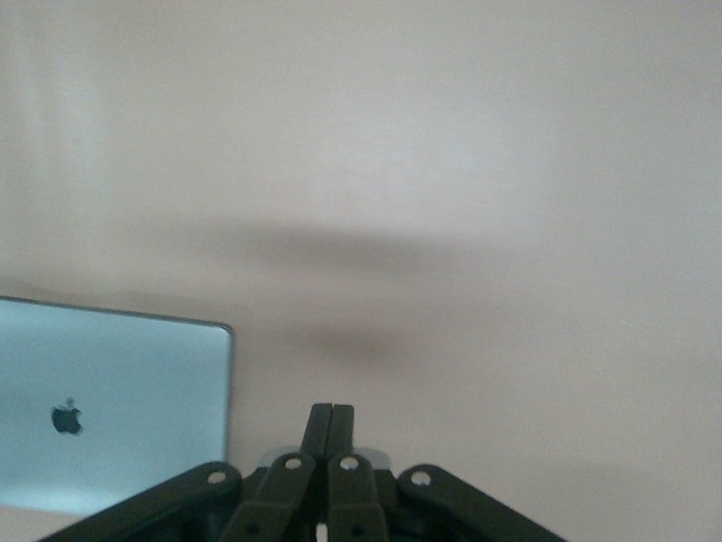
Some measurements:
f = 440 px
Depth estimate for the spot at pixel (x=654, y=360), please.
0.40 m, roughly.

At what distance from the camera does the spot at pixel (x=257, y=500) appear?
It's about 0.10 m away.

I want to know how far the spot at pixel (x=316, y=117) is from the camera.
That's 0.37 m.

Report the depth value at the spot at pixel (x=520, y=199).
Depth: 0.38 m.

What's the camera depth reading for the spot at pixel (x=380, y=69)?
The spot at pixel (x=380, y=69) sits about 0.36 m away.

